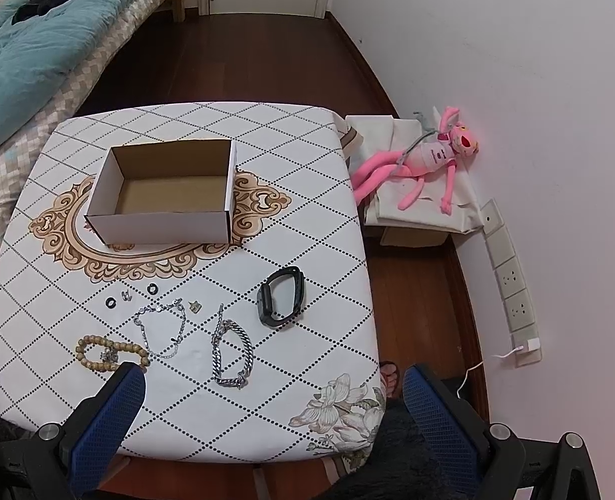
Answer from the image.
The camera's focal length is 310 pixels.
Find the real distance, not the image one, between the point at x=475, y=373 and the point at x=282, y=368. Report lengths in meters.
~0.735 meters
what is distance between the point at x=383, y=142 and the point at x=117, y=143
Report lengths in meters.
That's roughly 0.751 meters.
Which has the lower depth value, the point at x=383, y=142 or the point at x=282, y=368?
Going with the point at x=282, y=368.
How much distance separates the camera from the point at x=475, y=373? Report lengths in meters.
Its depth is about 0.773 meters.
